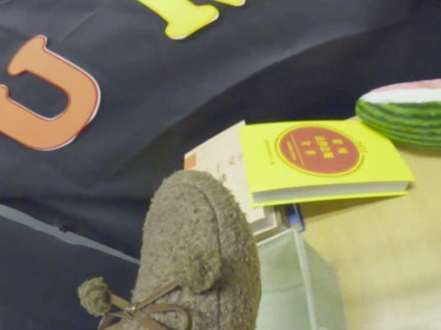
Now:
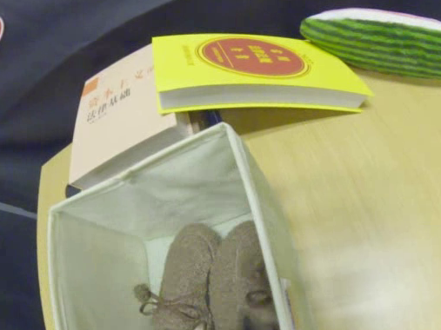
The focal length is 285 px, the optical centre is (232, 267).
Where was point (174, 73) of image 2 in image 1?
[260, 174]
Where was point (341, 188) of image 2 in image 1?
[387, 262]
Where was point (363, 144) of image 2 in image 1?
[406, 223]
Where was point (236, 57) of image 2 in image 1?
[305, 153]
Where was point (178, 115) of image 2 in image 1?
[266, 208]
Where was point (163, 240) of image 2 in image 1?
hidden
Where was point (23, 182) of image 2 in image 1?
[127, 232]
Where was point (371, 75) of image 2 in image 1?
[415, 153]
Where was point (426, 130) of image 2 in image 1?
out of view
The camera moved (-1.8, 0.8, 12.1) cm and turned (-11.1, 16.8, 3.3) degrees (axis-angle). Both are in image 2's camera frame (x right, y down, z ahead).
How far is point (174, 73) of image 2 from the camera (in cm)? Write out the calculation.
Match in image 1: (260, 174)
Lens distortion: too large to triangulate
Depth ≈ 23.0 cm
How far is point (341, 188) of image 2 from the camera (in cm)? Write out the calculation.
Match in image 1: (387, 262)
Lens distortion: too large to triangulate
Depth ≈ 31.2 cm
